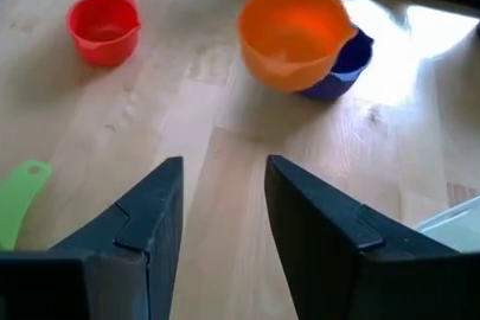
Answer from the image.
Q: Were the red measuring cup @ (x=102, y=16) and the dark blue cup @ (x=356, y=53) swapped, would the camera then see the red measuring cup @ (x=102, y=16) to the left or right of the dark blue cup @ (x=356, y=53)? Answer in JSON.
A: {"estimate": "right"}
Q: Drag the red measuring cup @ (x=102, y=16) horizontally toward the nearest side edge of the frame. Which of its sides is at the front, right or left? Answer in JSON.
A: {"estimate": "left"}
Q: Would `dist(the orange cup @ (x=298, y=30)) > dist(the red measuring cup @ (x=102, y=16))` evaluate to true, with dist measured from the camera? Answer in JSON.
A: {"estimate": "no"}
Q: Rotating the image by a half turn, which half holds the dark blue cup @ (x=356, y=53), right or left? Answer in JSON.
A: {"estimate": "left"}
